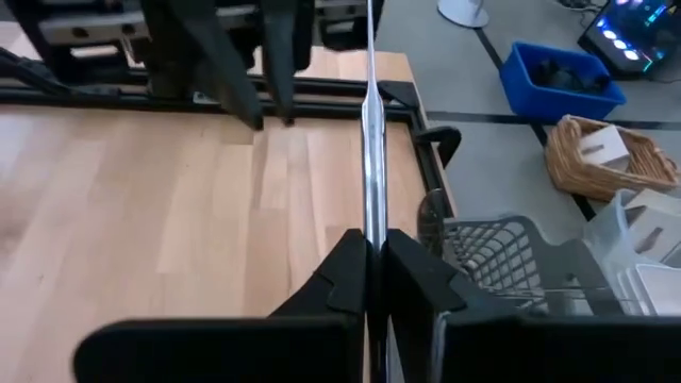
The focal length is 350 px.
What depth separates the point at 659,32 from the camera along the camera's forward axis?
220.3 cm

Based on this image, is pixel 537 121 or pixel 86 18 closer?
pixel 86 18

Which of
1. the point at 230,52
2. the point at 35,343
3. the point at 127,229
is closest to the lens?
the point at 230,52

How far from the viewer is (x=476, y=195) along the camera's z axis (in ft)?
5.203

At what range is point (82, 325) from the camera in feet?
1.094

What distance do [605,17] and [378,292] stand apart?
10.984 ft

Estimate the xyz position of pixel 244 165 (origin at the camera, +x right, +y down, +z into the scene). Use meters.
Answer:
(-0.131, -0.035, 0.475)

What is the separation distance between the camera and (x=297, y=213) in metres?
0.442

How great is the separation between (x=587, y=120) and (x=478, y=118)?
508 mm

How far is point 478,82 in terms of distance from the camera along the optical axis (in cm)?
212.0

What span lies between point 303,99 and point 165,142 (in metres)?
0.217

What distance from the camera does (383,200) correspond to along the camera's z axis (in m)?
0.099

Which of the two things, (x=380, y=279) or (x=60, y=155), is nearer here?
(x=380, y=279)

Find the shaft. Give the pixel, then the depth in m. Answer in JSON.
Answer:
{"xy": [370, 217], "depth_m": 0.098}

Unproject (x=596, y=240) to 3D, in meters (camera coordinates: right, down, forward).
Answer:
(1.107, 0.217, 1.470)

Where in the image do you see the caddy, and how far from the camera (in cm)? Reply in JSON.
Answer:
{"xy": [500, 255], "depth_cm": 31.2}

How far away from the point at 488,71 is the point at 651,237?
4.287 feet

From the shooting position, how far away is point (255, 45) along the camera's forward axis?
0.208 m

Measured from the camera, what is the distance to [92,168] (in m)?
0.438
